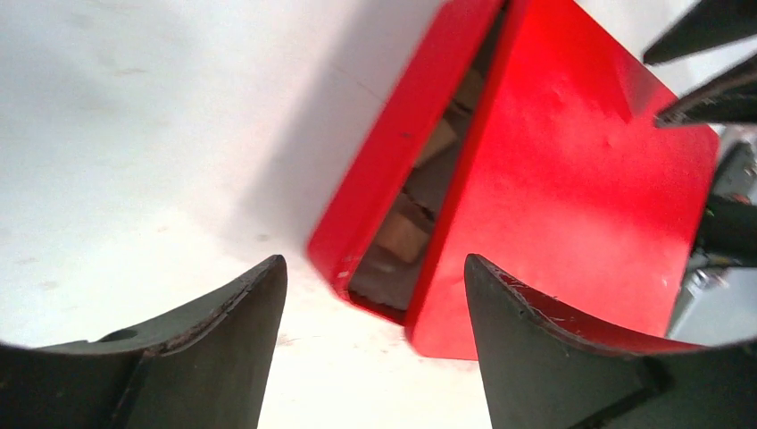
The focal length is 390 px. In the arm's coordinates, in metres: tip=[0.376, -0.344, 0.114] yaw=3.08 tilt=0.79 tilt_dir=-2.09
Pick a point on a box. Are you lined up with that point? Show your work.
Box: at (384, 170)
Where the gripper would land if lowered straight down: (310, 216)
Offset right in the picture ≈ 0.026 m
Offset up in the picture ≈ 0.031 m
Picture right, in the arm's axes = (cos(yaw), sin(yaw)) = (cos(3.08), sin(3.08)) = (-0.998, 0.062)
Picture up, in the arm's axes = (-sin(yaw), cos(yaw)) = (-0.062, -0.998)
Move = offset right · picture right + offset up · picture up = 0.026 · (-0.998, 0.062) + 0.031 · (-0.062, -0.998) = (-0.028, -0.029) m
Goal = tip + move = (0.376, -0.344) + (-0.028, -0.029) = (0.348, -0.373) m
Length of the move = √((-0.028)² + (-0.029)²) = 0.040 m
Lined up (within 0.02 m)? 0.040 ≥ 0.02, so no
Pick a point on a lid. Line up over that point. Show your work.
Lid: at (571, 180)
Where the gripper would land if lowered straight down: (310, 216)
Offset right in the picture ≈ 0.142 m
Offset up in the picture ≈ 0.023 m
Picture right, in the arm's axes = (cos(yaw), sin(yaw)) = (cos(3.08), sin(3.08)) = (-0.998, 0.062)
Picture up, in the arm's axes = (-sin(yaw), cos(yaw)) = (-0.062, -0.998)
Move = offset right · picture right + offset up · picture up = 0.142 · (-0.998, 0.062) + 0.023 · (-0.062, -0.998) = (-0.143, -0.014) m
Goal = tip + move = (0.376, -0.344) + (-0.143, -0.014) = (0.233, -0.358) m
Length of the move = √((-0.143)² + (-0.014)²) = 0.144 m
Lined up before moving (within 0.02 m)? 0.144 ≥ 0.02, so no
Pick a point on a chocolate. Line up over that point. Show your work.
Chocolate: at (403, 234)
Where the gripper would land if lowered straight down: (310, 216)
Offset right in the picture ≈ 0.054 m
Offset up in the picture ≈ -0.013 m
Picture right, in the arm's axes = (cos(yaw), sin(yaw)) = (cos(3.08), sin(3.08)) = (-0.998, 0.062)
Picture up, in the arm's axes = (-sin(yaw), cos(yaw)) = (-0.062, -0.998)
Move = offset right · picture right + offset up · picture up = 0.054 · (-0.998, 0.062) + (-0.013) · (-0.062, -0.998) = (-0.053, 0.016) m
Goal = tip + move = (0.376, -0.344) + (-0.053, 0.016) = (0.323, -0.328) m
Length of the move = √((-0.053)² + 0.016²) = 0.055 m
Lined up before moving (within 0.02 m)? 0.055 ≥ 0.02, so no
